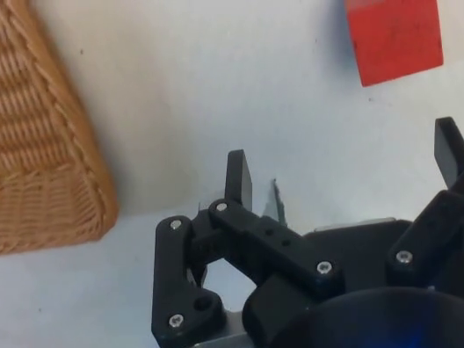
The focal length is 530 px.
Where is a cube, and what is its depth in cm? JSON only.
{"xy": [395, 37], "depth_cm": 30.9}
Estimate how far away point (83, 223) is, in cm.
38.8
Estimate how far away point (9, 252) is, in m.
0.402
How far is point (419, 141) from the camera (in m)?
0.411
